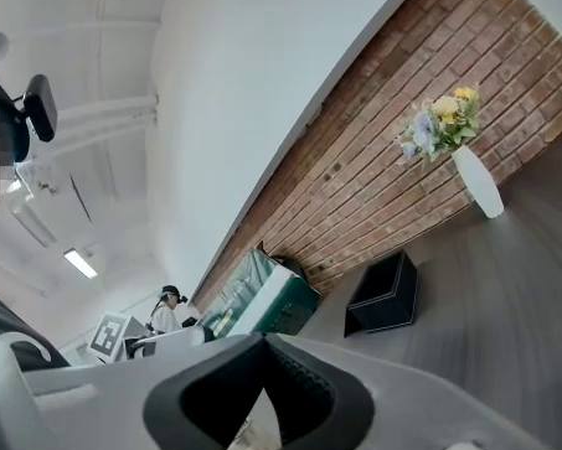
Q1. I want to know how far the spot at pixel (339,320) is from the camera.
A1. Close to 556 mm.

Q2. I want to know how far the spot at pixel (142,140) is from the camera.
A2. Close to 1834 mm.

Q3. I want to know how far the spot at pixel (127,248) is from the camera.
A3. Close to 3102 mm.

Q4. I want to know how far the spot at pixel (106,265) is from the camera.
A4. Close to 2951 mm.

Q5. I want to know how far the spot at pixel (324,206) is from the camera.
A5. Close to 926 mm.

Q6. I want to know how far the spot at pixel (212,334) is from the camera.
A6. Close to 156 mm.

